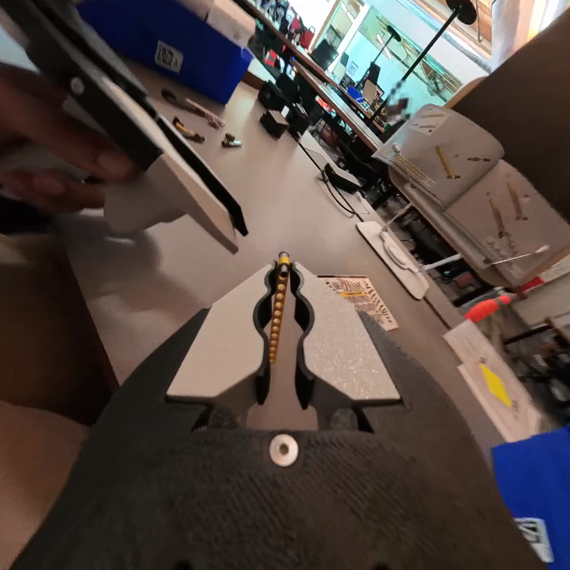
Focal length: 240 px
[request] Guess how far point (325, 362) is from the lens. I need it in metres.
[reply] About 0.074 metres
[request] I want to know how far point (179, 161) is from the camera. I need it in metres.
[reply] About 0.130 metres
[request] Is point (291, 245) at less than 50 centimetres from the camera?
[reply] Yes
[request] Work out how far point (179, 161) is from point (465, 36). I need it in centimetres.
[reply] About 777.3 centimetres
